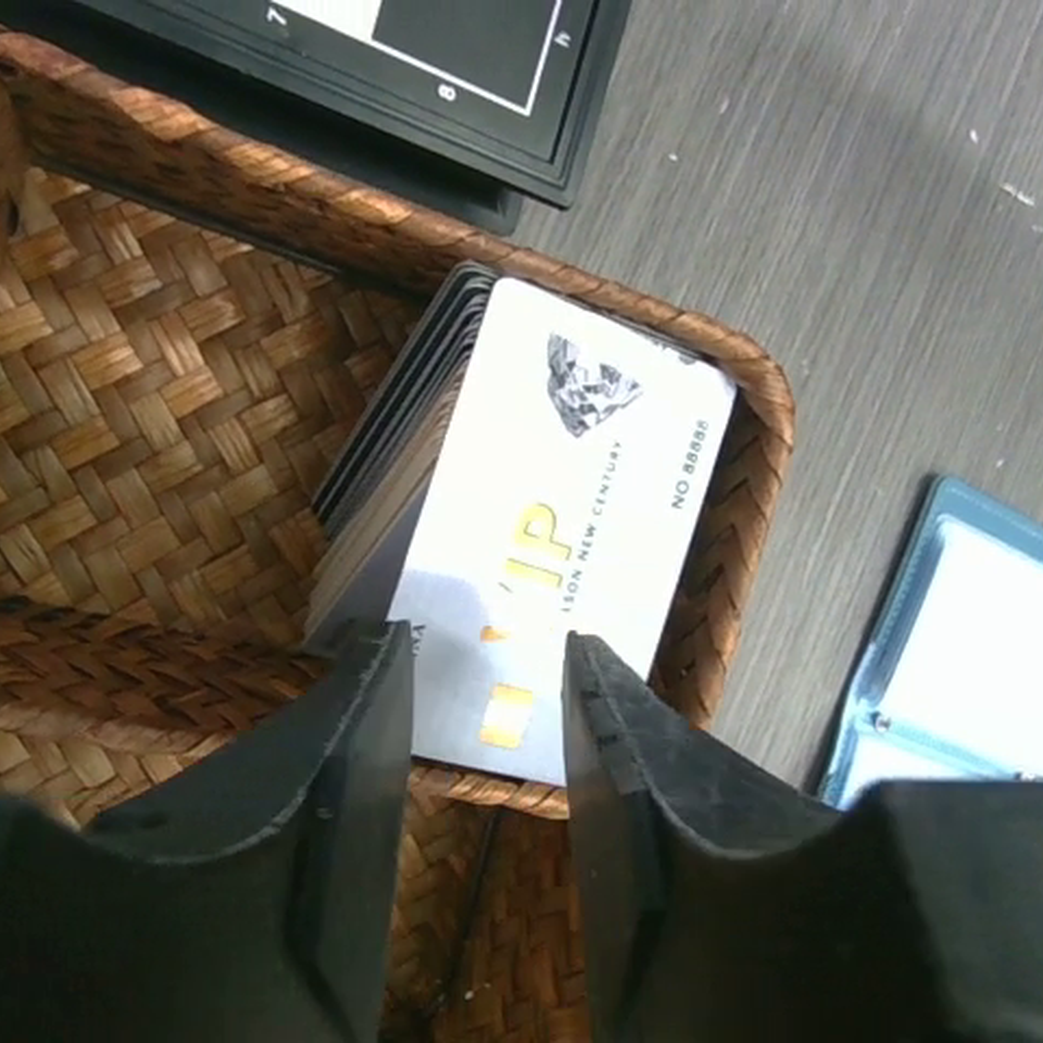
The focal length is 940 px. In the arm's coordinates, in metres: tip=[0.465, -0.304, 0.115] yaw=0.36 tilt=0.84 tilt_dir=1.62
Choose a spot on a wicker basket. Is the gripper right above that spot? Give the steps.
Wicker basket: at (27, 592)
Where the gripper would land: (448, 621)
Offset right in the image ~ -0.076 m
Offset up in the image ~ -0.001 m
Image right, in the arm's axes = (cos(yaw), sin(yaw)) = (cos(0.36), sin(0.36)) = (0.936, 0.352)
Image up, in the arm's axes = (-sin(yaw), cos(yaw)) = (-0.352, 0.936)
Move = offset right * image right + offset up * image up = -0.076 * (0.936, 0.352) + (-0.001) * (-0.352, 0.936) = (-0.071, -0.028) m
Target = tip + move = (0.465, -0.304) + (-0.071, -0.028) = (0.394, -0.332) m
Length of the move = sqrt((-0.071)**2 + (-0.028)**2) = 0.076 m
Lined up (within 0.02 m)? 0.076 >= 0.02, so no
